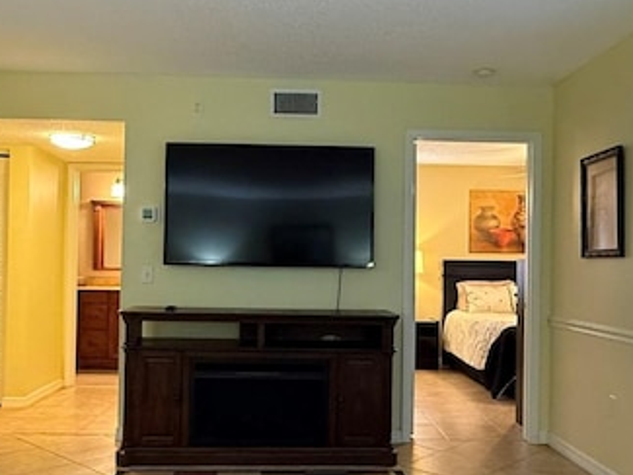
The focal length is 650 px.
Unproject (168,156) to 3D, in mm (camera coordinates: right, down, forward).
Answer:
(-986, -536, 4348)

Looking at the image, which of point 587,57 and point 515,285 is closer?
point 587,57

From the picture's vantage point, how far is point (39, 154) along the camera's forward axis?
18.3 ft

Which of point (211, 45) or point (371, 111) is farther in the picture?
point (371, 111)

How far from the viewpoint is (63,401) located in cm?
550

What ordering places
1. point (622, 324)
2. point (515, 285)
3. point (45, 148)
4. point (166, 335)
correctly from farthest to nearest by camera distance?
point (515, 285)
point (45, 148)
point (166, 335)
point (622, 324)

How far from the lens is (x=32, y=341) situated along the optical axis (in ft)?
17.9

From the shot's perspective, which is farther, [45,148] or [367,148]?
[45,148]

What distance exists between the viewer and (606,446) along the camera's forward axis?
12.2ft

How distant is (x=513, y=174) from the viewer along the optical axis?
321 inches

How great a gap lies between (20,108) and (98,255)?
3605mm

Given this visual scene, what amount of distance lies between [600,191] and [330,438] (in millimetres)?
2195

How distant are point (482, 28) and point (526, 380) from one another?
2.47m

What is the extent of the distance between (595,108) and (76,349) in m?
5.41

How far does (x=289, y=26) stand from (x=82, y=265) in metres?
5.14

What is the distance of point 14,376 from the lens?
5.24 meters

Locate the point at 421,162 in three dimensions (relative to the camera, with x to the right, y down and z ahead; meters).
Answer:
(1.28, -0.91, 7.96)

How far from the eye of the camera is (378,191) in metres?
4.55

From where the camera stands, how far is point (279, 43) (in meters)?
3.80

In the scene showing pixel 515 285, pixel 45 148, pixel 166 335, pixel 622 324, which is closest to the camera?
pixel 622 324

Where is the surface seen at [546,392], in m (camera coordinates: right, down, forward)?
(1.62, 1.09, 4.54)

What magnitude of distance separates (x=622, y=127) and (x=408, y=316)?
180 centimetres

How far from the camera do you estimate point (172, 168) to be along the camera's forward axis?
4342 mm
